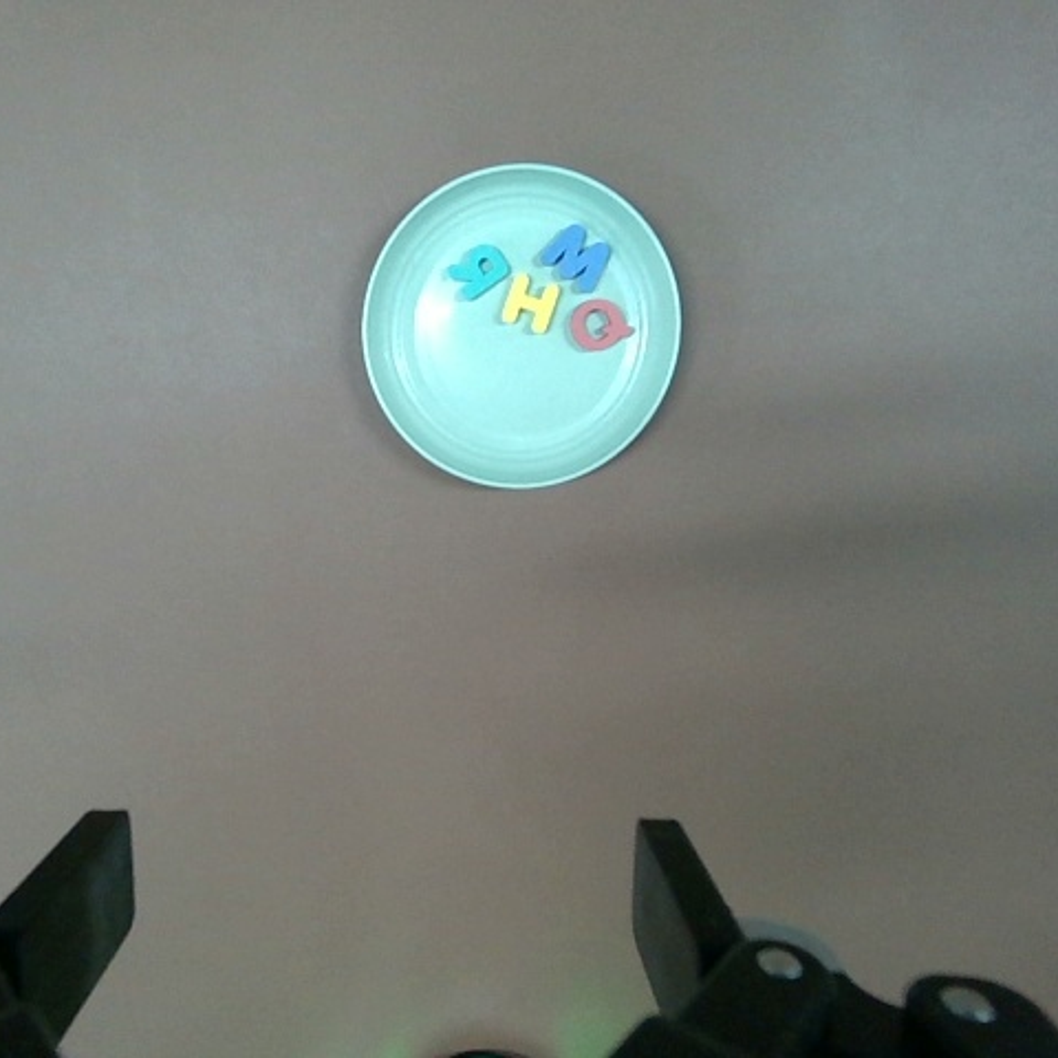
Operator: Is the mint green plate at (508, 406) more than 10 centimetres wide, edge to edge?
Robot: yes
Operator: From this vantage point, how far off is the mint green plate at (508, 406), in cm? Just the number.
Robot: 56.8
